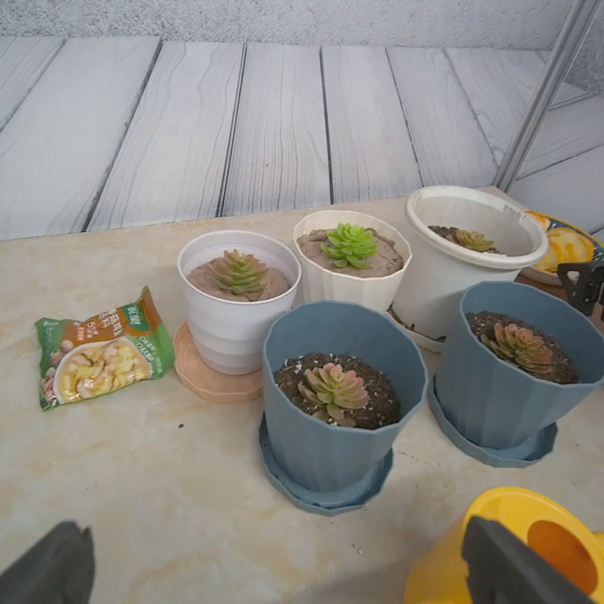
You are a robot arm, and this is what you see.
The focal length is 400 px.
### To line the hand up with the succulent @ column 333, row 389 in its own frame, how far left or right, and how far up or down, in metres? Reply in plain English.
It's 0.059 meters to the right and 0.132 meters down in the gripper's frame.

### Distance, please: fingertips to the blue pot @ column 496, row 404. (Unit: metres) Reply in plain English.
About 0.353 meters from the blue pot @ column 496, row 404.

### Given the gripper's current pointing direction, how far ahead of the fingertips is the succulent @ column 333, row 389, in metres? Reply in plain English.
0.219 meters from the fingertips.

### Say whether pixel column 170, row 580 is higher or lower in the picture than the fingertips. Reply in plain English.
Pixel column 170, row 580 is lower in the picture.

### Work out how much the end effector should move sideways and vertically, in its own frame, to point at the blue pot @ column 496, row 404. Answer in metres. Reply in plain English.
The alignment correction needed for the blue pot @ column 496, row 404 in gripper coordinates is 0.215 meters to the right and 0.157 meters down.

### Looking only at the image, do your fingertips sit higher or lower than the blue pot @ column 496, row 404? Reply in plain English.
In the image, the fingertips appear lower than the blue pot @ column 496, row 404.

